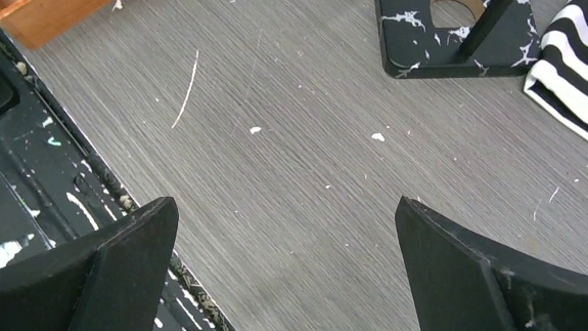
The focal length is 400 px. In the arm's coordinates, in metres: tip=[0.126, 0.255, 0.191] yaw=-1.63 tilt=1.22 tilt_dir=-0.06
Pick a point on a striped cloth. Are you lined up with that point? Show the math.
Striped cloth: pixel (575, 80)
Spot straight below the gripper: (291, 259)
Gap right in the picture ≈ 0.247 m
Gap up in the picture ≈ 0.147 m
Picture right, in the arm's axes = (cos(yaw), sin(yaw)) = (cos(-1.63), sin(-1.63)) = (-0.059, -0.998)
Picture up, in the arm's axes = (-sin(yaw), cos(yaw)) = (0.998, -0.059)
Move = gap right · picture right + gap up · picture up = 0.247 · (-0.059, -0.998) + 0.147 · (0.998, -0.059) = (0.132, -0.255) m
Target = tip + move = (0.126, 0.255) + (0.132, -0.255) = (0.258, 0.000) m
Length of the move = √(0.132² + (-0.255)²) = 0.287 m
Lined up (within 0.02 m)? 0.287 ≥ 0.02, so no
